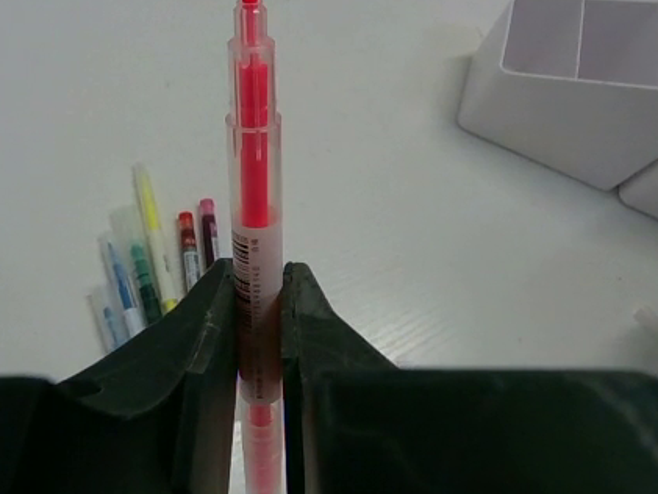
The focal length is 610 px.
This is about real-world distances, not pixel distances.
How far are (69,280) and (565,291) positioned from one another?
340mm

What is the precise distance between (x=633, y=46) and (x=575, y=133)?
3.07 inches

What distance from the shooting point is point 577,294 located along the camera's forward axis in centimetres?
45.9

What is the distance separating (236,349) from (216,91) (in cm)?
34.7

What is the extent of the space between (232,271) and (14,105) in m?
0.331

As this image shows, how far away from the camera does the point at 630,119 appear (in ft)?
1.441

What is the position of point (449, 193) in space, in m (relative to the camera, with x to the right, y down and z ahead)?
(0.090, -0.041, 0.464)

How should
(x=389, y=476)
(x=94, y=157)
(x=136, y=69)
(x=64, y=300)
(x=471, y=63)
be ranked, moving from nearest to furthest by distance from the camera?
(x=389, y=476) → (x=64, y=300) → (x=94, y=157) → (x=136, y=69) → (x=471, y=63)

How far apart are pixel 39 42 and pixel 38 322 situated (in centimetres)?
20.9

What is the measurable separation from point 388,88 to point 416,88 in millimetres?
25

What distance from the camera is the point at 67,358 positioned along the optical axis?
33.5 centimetres

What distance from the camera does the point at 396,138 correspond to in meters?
0.472

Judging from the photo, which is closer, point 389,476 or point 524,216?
point 389,476

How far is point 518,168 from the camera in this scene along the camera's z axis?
0.496m

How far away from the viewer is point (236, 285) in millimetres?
122

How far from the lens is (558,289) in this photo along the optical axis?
456 mm

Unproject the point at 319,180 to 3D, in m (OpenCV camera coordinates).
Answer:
(-0.007, -0.048, 0.435)

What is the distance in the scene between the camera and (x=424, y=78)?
508mm

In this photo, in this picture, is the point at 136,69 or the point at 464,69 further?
the point at 464,69

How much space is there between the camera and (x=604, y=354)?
44.4cm

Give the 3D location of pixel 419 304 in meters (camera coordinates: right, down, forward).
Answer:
(0.060, 0.037, 0.417)

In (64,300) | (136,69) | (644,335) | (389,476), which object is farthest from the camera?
(644,335)
